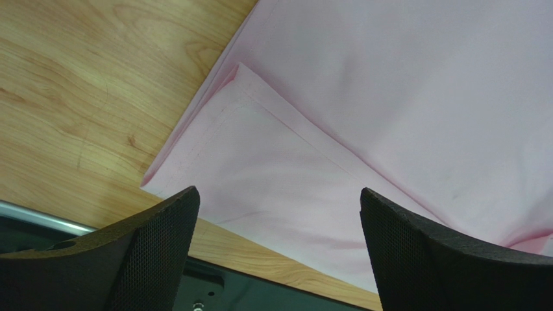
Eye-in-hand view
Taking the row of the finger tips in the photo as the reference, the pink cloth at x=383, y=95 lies above it.
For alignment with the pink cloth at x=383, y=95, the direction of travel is right.
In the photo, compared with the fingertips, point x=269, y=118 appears higher.
